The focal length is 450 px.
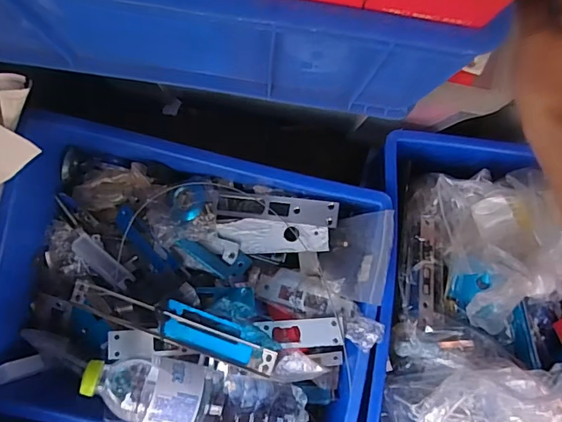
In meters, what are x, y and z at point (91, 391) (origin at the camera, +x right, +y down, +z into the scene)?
(-0.180, 0.170, 0.430)

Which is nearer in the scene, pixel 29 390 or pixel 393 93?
pixel 393 93

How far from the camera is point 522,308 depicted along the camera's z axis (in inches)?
19.89

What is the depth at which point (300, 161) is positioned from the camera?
0.72m

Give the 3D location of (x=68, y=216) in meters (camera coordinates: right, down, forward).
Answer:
(-0.265, 0.007, 0.567)

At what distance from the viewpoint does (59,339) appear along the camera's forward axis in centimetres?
53.6

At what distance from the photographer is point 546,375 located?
42.6cm

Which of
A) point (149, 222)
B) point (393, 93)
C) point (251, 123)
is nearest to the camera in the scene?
point (393, 93)

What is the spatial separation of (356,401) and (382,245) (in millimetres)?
173

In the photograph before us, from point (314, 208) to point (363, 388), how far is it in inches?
8.07

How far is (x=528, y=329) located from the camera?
50.2 centimetres

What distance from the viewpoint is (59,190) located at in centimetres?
55.9

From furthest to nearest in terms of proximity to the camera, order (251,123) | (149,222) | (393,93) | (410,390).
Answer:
(251,123) > (149,222) > (410,390) > (393,93)

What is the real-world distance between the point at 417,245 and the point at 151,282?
327mm

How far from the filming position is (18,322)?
52.7 centimetres

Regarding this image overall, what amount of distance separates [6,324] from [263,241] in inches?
11.77

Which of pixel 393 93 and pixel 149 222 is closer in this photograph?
pixel 393 93

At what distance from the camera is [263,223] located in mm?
531

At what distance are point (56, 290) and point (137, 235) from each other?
11.7 centimetres

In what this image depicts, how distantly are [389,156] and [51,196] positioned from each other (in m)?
0.40

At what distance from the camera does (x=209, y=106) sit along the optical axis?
655mm

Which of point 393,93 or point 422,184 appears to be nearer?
point 393,93

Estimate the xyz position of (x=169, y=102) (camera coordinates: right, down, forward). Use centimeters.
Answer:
(-15.6, -15.0, 63.3)
